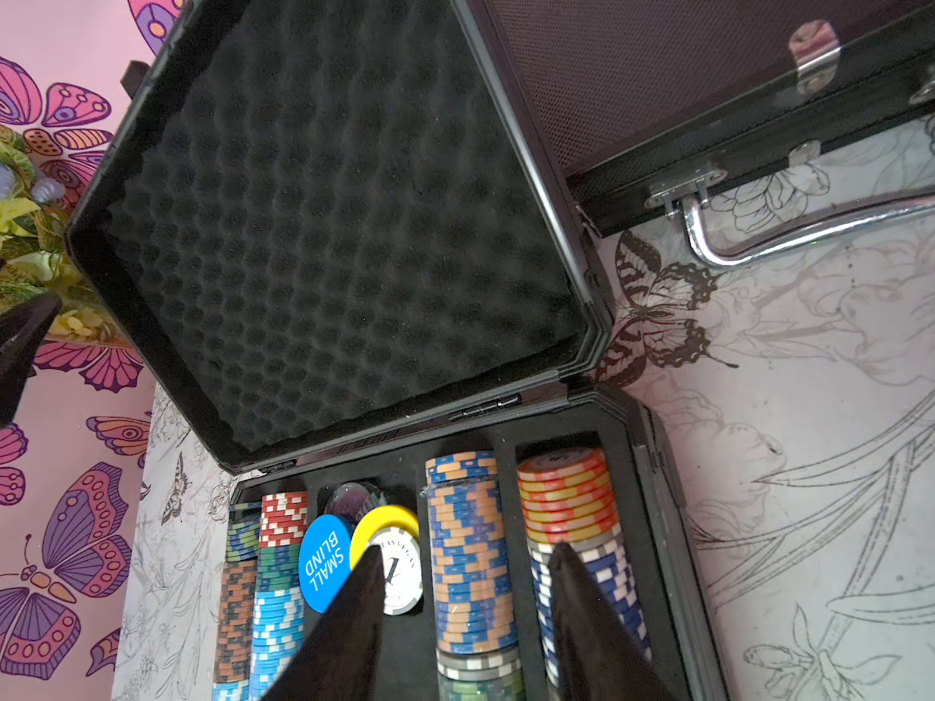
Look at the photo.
How far forward along the gripper's axis does the shiny metal handle at [886, 210] sit relative to the gripper's fingertips? Report lengths in mm.
98
Is the shiny metal handle at [886, 210] left or right of the gripper, and by how much? Report lengths in mm. Positive means right.
163
vertical offset, wrist-cam image, gripper line to the shiny metal handle at [886, 210]
Report lengths in mm. Use signs: + is up.
63
